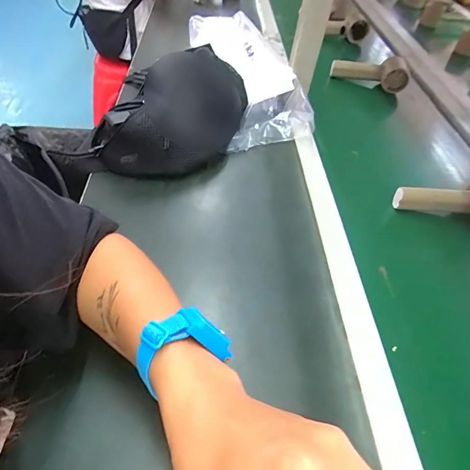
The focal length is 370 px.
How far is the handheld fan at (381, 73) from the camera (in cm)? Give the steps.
Edge pixels: (333, 61), (408, 82)
True span ≈ 17.4 cm
Span in pixels = √((408 − 333)² + (82 − 61)²) = 78 px
Depth = focal length × true span / span in pixels = 370 × 17.4 / 78 = 82.5 cm
